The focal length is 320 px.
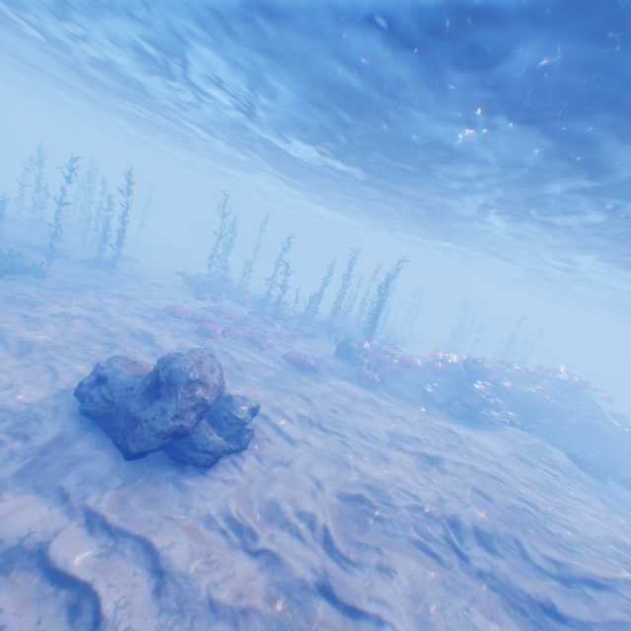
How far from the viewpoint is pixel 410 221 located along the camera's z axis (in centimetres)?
3152

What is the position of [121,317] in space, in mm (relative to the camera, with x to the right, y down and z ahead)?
(-10180, 130, 16578)

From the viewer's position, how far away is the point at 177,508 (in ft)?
24.0

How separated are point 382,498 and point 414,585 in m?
2.58

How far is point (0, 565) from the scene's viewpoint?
527 cm

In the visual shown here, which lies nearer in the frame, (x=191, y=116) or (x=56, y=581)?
(x=56, y=581)

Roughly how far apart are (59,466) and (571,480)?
63.5ft

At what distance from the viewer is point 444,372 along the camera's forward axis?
72.8ft

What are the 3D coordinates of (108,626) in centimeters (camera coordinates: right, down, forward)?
(-327, 493, 500)

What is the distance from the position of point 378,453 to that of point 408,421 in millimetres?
4270

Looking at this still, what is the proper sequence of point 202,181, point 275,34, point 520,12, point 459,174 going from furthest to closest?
point 202,181 → point 459,174 → point 275,34 → point 520,12

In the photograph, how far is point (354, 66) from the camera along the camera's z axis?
1043 cm

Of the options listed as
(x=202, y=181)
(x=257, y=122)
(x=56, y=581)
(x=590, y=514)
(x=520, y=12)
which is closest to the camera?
(x=56, y=581)

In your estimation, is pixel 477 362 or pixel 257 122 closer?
pixel 257 122

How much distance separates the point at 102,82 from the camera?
2256 cm

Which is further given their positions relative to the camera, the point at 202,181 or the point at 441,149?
the point at 202,181

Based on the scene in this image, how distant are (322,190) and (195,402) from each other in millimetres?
28058

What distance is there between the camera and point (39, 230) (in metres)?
26.2

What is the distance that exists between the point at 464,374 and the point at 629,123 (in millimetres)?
17470

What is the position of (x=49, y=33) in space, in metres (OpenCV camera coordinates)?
(-14.33, -15.23, 17.02)

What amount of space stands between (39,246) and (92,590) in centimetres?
2494

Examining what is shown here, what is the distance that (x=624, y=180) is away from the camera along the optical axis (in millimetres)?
11312

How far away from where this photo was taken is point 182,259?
4075 cm
